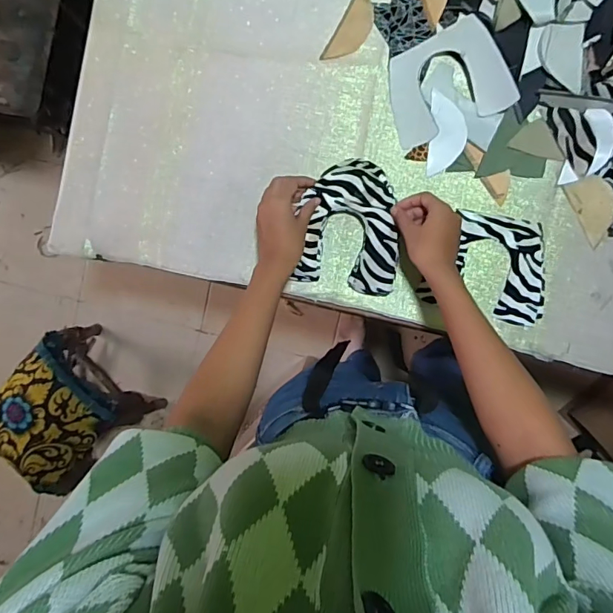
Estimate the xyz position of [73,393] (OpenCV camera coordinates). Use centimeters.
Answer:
(-54.0, 20.2, 110.5)

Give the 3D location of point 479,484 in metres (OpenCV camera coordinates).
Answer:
(0.112, 0.116, 0.310)

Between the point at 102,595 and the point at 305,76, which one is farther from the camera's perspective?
the point at 305,76

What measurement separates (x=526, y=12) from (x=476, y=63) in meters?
0.074

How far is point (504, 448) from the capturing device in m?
0.426

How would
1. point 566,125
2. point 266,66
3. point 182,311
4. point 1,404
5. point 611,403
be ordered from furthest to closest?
point 182,311 > point 611,403 > point 1,404 > point 266,66 > point 566,125

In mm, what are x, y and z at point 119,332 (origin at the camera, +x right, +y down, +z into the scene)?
(-574, 79, 1471)

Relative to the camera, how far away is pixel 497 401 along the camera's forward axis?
43.9cm

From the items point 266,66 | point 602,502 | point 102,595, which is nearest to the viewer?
point 102,595

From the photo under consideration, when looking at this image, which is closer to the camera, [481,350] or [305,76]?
[481,350]

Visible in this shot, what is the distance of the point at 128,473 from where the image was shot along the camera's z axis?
0.338 metres

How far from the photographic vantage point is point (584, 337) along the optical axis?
0.634m

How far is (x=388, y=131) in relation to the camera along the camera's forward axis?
656mm

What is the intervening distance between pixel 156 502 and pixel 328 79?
579 mm

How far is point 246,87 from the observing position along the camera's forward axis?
0.678 metres

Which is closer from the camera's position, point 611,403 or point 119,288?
point 611,403

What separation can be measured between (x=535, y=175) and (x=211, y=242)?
450mm

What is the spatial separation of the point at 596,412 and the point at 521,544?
4.009 ft

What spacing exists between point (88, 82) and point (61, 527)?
2.095 feet

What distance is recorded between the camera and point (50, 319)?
146.3 centimetres

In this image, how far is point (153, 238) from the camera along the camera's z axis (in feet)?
2.279

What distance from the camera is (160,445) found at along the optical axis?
1.216 feet

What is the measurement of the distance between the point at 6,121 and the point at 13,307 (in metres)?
0.563
